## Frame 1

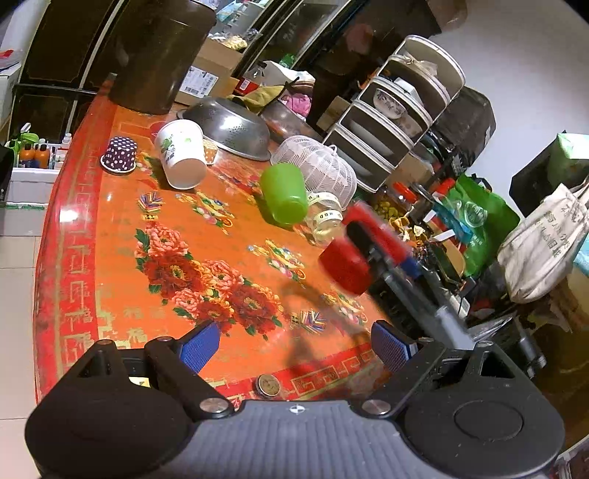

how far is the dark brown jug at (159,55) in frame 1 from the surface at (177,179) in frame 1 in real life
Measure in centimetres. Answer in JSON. {"estimate_cm": 32.6}
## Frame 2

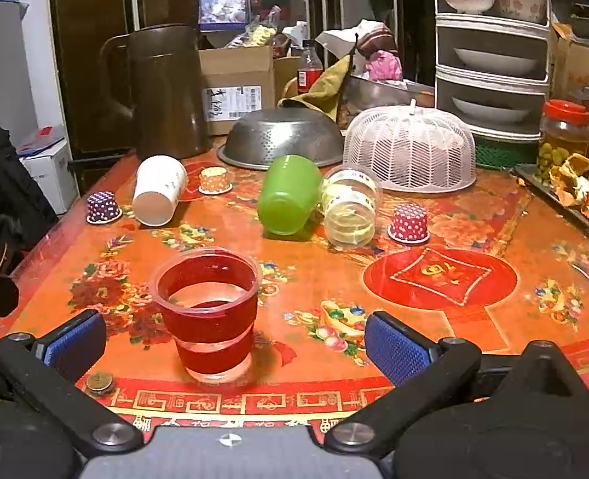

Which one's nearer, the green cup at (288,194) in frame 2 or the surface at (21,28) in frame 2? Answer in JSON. {"estimate": "green cup at (288,194) in frame 2"}
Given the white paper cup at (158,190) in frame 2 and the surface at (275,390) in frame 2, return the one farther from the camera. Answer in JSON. {"estimate": "white paper cup at (158,190) in frame 2"}
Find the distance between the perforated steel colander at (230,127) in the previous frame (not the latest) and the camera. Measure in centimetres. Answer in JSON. {"estimate_cm": 51.1}
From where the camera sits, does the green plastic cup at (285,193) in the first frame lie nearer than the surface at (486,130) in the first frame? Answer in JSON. {"estimate": true}
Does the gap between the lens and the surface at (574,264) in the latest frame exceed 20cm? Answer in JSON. {"estimate": true}
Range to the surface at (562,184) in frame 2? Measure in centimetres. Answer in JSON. {"estimate_cm": 50.1}
